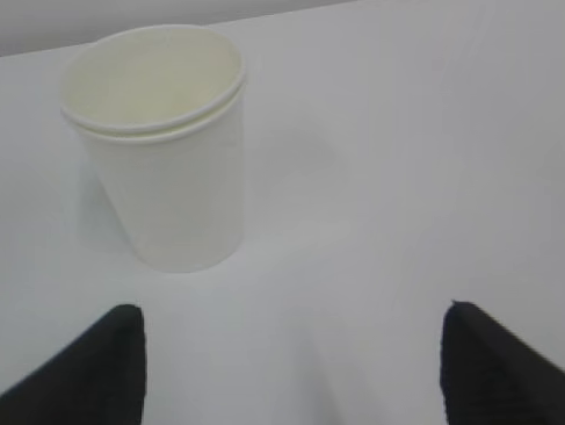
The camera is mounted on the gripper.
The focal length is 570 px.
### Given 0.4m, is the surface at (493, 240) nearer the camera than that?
yes

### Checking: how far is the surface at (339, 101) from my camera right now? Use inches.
13.5in

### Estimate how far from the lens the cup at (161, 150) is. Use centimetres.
19.8cm

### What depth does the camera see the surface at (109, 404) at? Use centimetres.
9.3cm

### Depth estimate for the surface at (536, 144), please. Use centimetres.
30.2cm

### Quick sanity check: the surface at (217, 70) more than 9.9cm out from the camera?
yes

